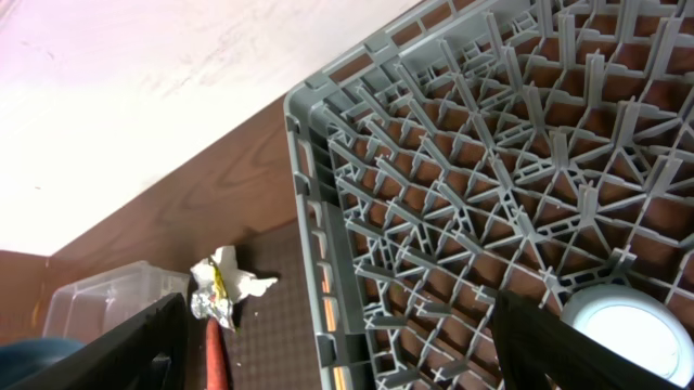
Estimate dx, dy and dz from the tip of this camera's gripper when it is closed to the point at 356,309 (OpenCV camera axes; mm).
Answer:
(15, 100, 315)

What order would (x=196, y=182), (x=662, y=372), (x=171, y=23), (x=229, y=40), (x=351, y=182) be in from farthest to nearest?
(x=196, y=182) → (x=229, y=40) → (x=171, y=23) → (x=351, y=182) → (x=662, y=372)

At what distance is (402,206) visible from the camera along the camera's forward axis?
16.90 inches

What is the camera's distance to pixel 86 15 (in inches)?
18.21

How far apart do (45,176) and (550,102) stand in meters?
0.90

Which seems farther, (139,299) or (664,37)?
(139,299)

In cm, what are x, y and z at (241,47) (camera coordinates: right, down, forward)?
(-16.0, -22.9, 54.9)

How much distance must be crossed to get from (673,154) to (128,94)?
71.7 centimetres

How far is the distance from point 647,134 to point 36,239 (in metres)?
1.25

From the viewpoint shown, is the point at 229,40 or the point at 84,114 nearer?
the point at 229,40

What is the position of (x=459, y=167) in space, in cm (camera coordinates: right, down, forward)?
(13.5, -3.0, 41.2)

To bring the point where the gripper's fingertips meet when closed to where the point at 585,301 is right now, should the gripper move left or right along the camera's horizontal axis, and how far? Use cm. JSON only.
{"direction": "right", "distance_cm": 16.3}

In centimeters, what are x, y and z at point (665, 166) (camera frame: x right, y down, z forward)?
(27.7, -2.3, 30.1)

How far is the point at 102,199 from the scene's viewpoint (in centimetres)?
82.1

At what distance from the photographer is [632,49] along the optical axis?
0.35m

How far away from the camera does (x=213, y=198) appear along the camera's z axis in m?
0.67

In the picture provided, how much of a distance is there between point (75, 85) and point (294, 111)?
36.4cm

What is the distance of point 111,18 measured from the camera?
471mm

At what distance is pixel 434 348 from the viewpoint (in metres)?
0.37

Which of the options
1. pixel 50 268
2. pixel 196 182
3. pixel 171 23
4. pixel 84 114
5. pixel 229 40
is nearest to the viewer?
pixel 171 23

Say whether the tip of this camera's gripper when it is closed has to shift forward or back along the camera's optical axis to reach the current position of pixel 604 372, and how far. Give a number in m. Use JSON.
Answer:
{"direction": "back", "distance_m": 0.037}

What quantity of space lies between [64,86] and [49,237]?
57.9cm

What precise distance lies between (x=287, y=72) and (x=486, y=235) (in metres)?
0.43

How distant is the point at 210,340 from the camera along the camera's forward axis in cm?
53.3

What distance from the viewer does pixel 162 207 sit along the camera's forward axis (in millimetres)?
757

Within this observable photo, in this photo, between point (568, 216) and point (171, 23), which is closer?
point (568, 216)

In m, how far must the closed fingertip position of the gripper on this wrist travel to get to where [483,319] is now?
0.31
